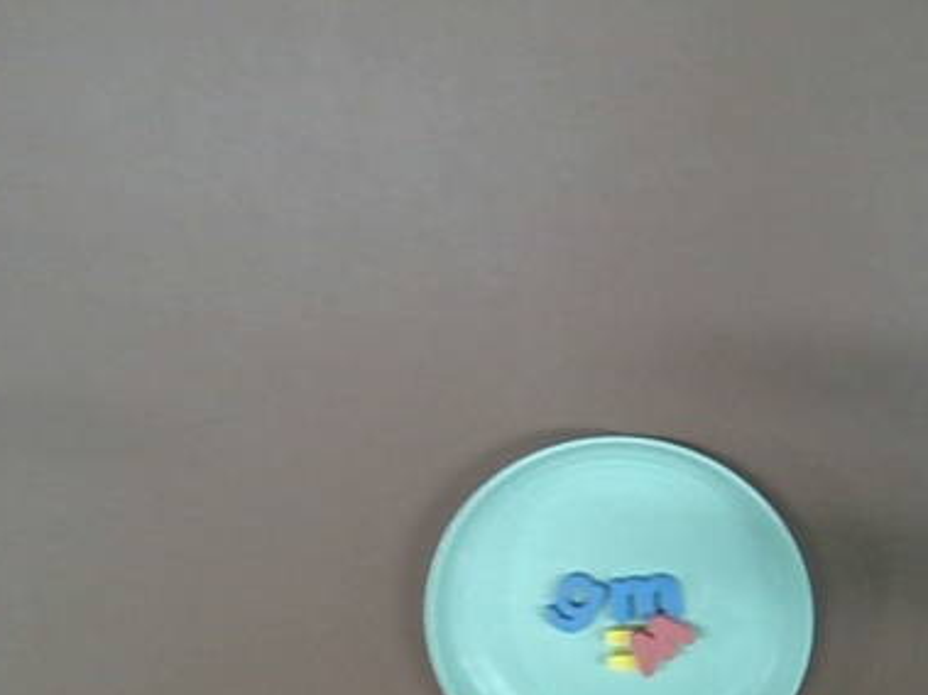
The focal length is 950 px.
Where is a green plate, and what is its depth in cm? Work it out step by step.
Location: (650, 524)
Opposite edges: (427, 616), (811, 616)
Size in the image = 811 − 427 = 384 px
Real size ≈ 19.9 cm
Depth = focal length × real size / size in the image = 950 × 19.9 / 384 = 49.2 cm
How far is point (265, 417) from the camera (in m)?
0.515
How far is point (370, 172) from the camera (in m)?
0.487
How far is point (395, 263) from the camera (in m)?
0.494
